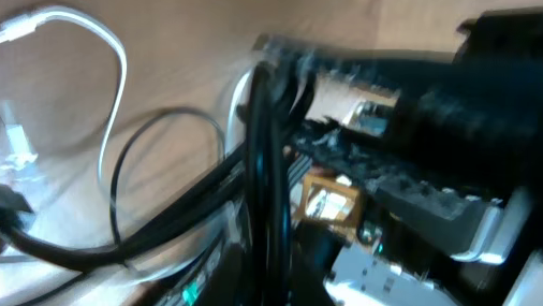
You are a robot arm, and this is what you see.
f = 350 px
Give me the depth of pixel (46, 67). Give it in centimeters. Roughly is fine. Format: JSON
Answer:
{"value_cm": 24}
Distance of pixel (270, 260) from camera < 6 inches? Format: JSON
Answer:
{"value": true}
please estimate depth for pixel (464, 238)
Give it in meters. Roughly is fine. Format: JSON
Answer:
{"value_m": 0.11}
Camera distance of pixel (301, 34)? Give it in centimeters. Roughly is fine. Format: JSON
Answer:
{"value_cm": 52}
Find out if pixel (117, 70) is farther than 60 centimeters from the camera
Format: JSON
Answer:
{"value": false}
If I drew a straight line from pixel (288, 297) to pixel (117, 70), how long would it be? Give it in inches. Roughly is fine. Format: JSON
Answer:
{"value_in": 11}
